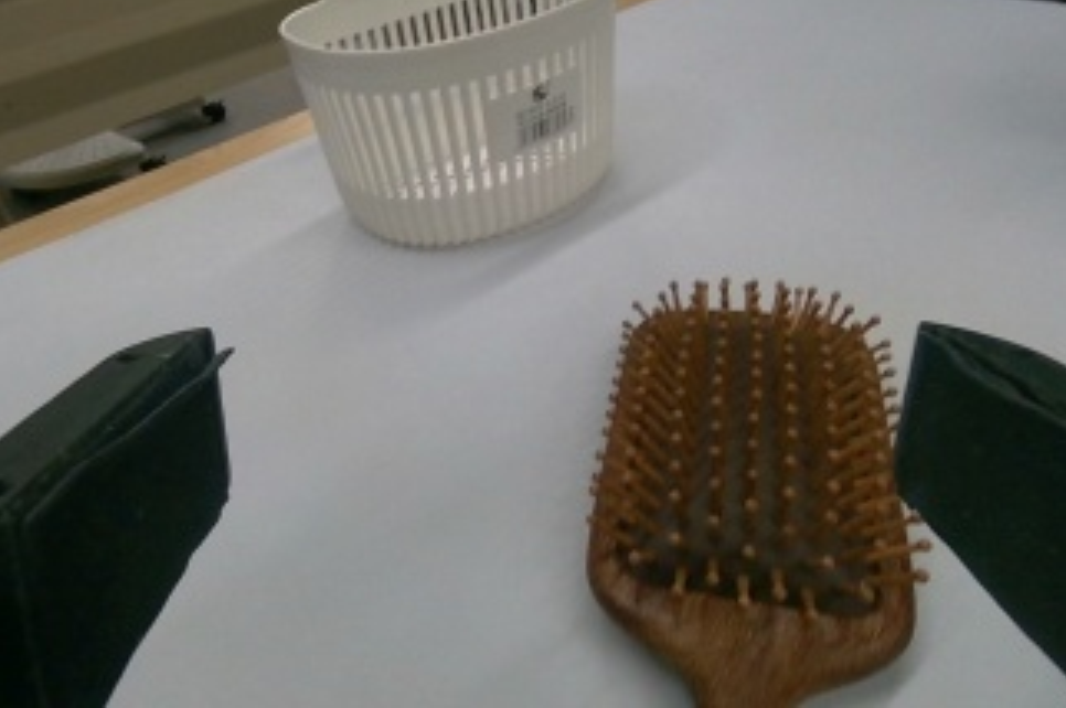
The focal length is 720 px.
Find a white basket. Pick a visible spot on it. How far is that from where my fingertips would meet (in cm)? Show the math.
Where the fingertips would meet: pixel (545, 358), depth ≈ 11.4 cm
White basket: pixel (455, 54), depth ≈ 28.4 cm
Ahead = object depth - fingertip depth = 28.4 - 11.4 = 17.0 cm
Right of the fingertips ≈ -2.1 cm
Down from the fingertips ≈ -10.9 cm
Distance = √(ahead² + right² + down²) = √(17.0² + (-2.1)² + (-10.9)²) = 20.3 cm
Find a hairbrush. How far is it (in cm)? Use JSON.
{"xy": [749, 554], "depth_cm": 17.2}
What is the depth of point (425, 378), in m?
0.283
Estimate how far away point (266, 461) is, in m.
0.261
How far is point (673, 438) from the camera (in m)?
0.200
